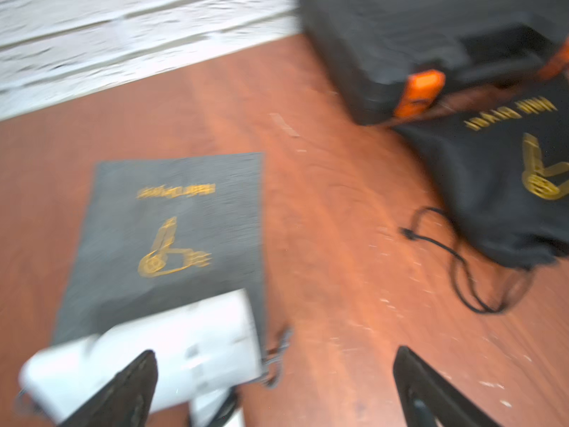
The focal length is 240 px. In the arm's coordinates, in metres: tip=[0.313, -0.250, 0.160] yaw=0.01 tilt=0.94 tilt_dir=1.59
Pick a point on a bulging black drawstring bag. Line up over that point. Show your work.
Bulging black drawstring bag: at (514, 161)
Spot straight below the gripper: (279, 353)
Gap right in the image ~ 0.254 m
Gap up in the image ~ 0.171 m
Image right, in the arm's axes = (cos(yaw), sin(yaw)) = (cos(0.01), sin(0.01)) = (1.000, 0.010)
Image up, in the arm's axes = (-sin(yaw), cos(yaw)) = (-0.010, 1.000)
Move = gap right * image right + gap up * image up = 0.254 * (1.000, 0.010) + 0.171 * (-0.010, 1.000) = (0.252, 0.174) m
New position = tip + move = (0.313, -0.250) + (0.252, 0.174) = (0.565, -0.076) m
Length of the move = sqrt(0.252**2 + 0.174**2) = 0.306 m
Lined up before moving (within 0.02 m)? 0.306 >= 0.02, so no
